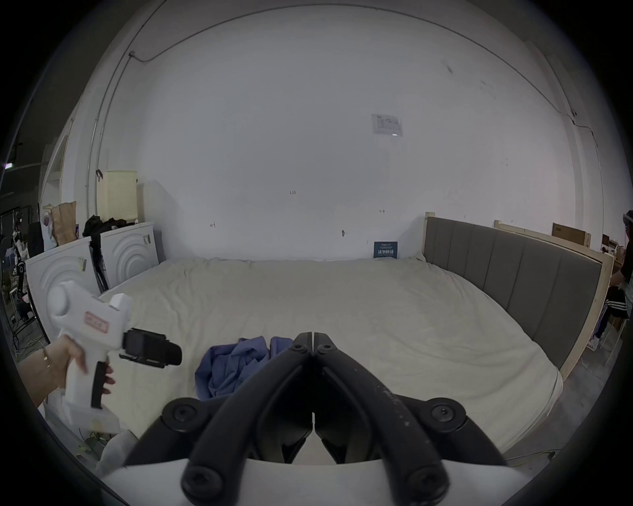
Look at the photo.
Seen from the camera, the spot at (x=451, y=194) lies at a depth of 114.7 centimeters.
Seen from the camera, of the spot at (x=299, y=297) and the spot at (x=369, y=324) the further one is the spot at (x=299, y=297).
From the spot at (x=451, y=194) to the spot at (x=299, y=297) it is 133.0 centimeters.
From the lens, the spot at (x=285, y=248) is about 130.2 centimeters away.
